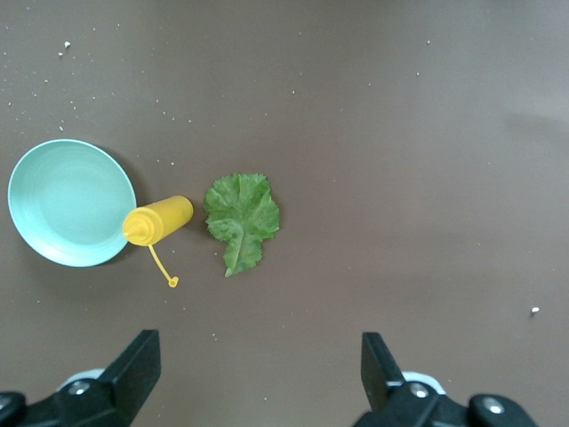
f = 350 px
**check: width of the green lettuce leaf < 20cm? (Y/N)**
Y.

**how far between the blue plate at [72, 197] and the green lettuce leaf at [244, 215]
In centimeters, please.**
~27.6cm.

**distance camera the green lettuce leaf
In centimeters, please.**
~53.8cm.

